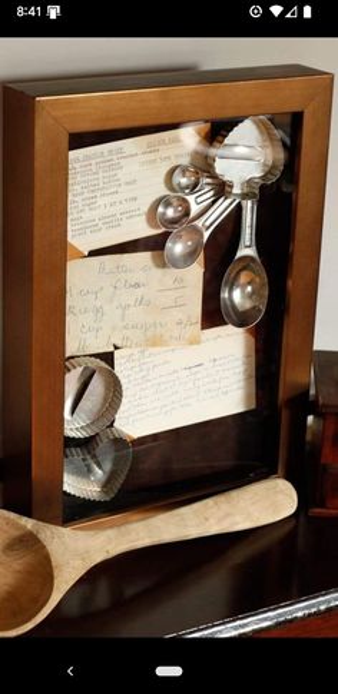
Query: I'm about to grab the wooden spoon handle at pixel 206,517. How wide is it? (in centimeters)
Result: roughly 2.3 cm
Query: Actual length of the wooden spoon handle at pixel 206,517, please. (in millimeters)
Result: roughly 141 mm
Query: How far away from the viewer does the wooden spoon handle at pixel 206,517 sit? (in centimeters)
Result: roughly 143.2 cm
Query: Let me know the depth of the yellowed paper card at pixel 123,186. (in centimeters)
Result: roughly 136.8 cm
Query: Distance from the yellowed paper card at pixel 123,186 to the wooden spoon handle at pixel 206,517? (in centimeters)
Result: roughly 23.5 cm
